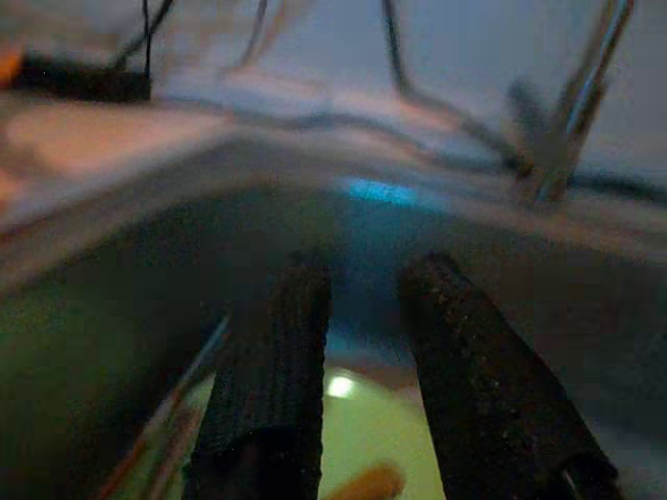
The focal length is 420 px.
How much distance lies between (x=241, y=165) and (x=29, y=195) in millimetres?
142

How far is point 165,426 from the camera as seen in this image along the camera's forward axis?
0.918 ft

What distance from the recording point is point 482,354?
6.6 cm

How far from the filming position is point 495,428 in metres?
0.060

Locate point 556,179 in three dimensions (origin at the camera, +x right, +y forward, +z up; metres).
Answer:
(0.163, 0.305, 0.048)

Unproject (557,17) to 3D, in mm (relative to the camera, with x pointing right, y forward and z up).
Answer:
(168, 313, 171)

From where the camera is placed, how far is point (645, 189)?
35.2 centimetres

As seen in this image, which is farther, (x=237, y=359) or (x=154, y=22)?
(x=154, y=22)

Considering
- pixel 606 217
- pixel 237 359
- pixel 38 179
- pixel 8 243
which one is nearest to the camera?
pixel 237 359

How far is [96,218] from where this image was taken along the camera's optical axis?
0.770 feet

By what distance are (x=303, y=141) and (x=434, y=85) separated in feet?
0.411

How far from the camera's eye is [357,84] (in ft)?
1.293

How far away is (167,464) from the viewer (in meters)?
0.260

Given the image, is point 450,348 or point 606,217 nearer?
point 450,348

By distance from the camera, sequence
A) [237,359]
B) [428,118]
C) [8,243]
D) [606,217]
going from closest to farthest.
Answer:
[237,359] < [8,243] < [606,217] < [428,118]

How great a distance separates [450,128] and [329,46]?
13.6cm

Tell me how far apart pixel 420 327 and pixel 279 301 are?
31 mm

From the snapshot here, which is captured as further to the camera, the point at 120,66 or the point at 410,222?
the point at 120,66

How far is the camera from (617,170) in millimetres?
354

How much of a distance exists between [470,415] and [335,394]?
230mm

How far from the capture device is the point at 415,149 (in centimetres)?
38.5

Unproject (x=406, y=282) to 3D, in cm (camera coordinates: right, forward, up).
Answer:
(1.7, 9.8, -0.9)
